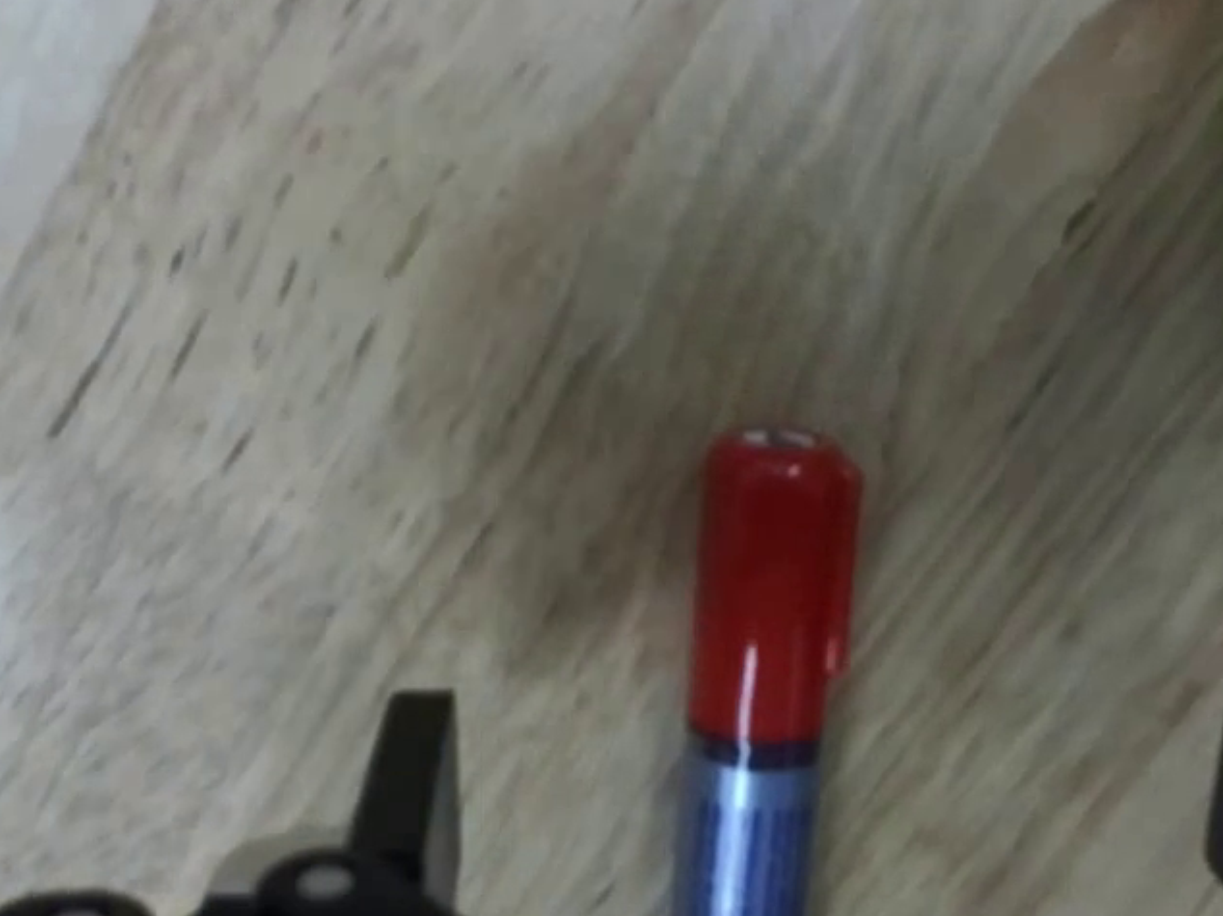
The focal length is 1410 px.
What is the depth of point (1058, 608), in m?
0.190
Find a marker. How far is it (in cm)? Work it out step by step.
Position in the image: (782, 486)
Opposite edges: (688, 741), (817, 751)
Apparent span = √((817 - 688)² + (751 - 741)²) = 129 px
True span ≈ 1.6 cm
Distance from the camera = focal length · true span / apparent span = 1410 · 1.6 / 129 = 17.5 cm
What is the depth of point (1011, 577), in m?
0.187
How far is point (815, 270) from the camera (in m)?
0.171
